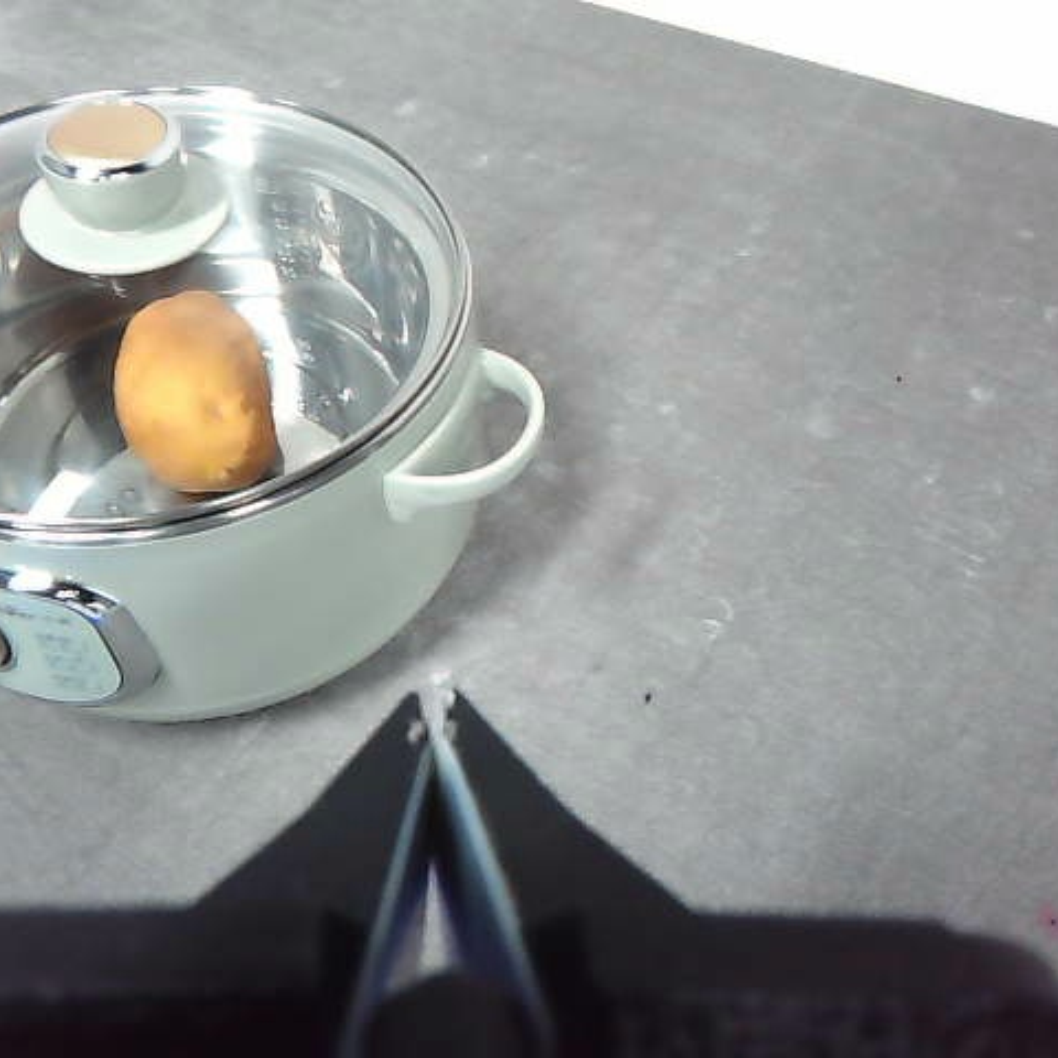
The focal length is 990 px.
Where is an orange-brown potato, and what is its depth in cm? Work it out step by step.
Location: (188, 375)
Opposite edges: (115, 404), (267, 383)
Size in the image = √((267 - 115)² + (404 - 383)²) = 153 px
True size ≈ 6.0 cm
Depth = focal length · true size / size in the image = 990 · 6.0 / 153 = 38.8 cm
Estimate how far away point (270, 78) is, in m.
0.723
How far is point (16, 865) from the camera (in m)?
0.374
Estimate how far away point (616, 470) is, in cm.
48.7
